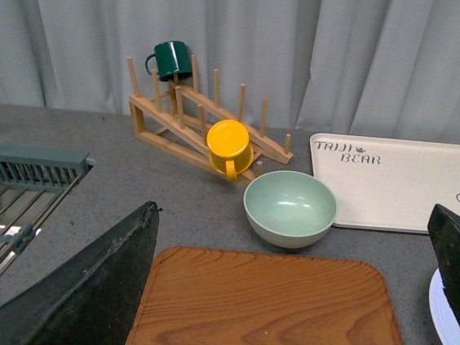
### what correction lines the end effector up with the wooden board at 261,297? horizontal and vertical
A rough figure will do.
Slide 9mm to the left and 275mm down.

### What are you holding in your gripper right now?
Nothing

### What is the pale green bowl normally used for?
Holding or serving food

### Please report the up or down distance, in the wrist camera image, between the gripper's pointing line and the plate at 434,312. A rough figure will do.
The plate at 434,312 is 271mm down.

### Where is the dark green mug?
The dark green mug is hanging on the wooden rack.

